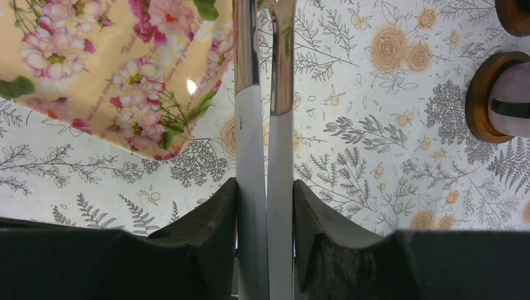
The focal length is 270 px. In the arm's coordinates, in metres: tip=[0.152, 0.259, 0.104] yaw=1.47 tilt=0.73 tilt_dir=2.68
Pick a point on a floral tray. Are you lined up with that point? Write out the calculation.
Floral tray: at (115, 65)
Going straight down, the gripper lands at: (266, 186)
Error right in the image ≈ -0.088 m
Error up in the image ≈ 0.073 m
Image right, in the arm's axes = (cos(yaw), sin(yaw)) = (cos(1.47), sin(1.47)) = (0.101, 0.995)
Image up, in the arm's axes = (-sin(yaw), cos(yaw)) = (-0.995, 0.101)
Move = error right × image right + error up × image up = -0.088 × (0.101, 0.995) + 0.073 × (-0.995, 0.101) = (-0.082, -0.080) m
Goal = tip + move = (0.152, 0.259) + (-0.082, -0.080) = (0.070, 0.179) m
Distance to move = √((-0.082)² + (-0.080)²) = 0.115 m
Lined up (within 0.02 m)? 0.115 ≥ 0.02, so no
